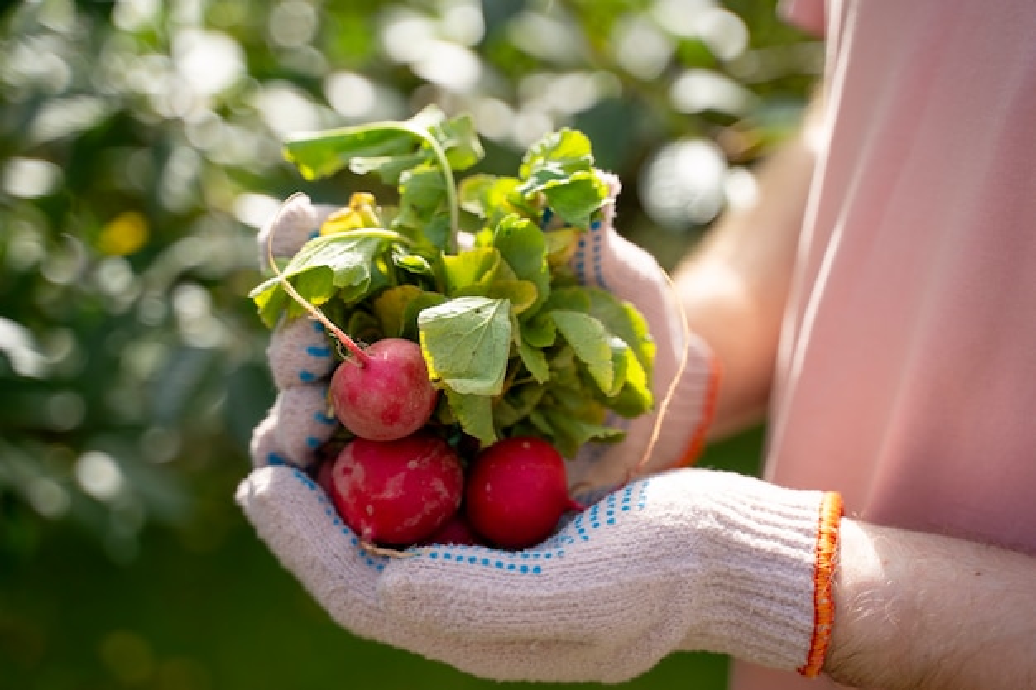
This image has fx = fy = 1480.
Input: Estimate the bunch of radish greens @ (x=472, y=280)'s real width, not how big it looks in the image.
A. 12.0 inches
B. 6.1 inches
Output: B
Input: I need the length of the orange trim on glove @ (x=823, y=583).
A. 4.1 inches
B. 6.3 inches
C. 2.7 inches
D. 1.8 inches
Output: C
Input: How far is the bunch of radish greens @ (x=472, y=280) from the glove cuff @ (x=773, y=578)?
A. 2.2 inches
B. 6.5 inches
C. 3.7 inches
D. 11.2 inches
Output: B
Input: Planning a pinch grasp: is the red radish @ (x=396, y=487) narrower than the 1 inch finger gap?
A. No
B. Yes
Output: A
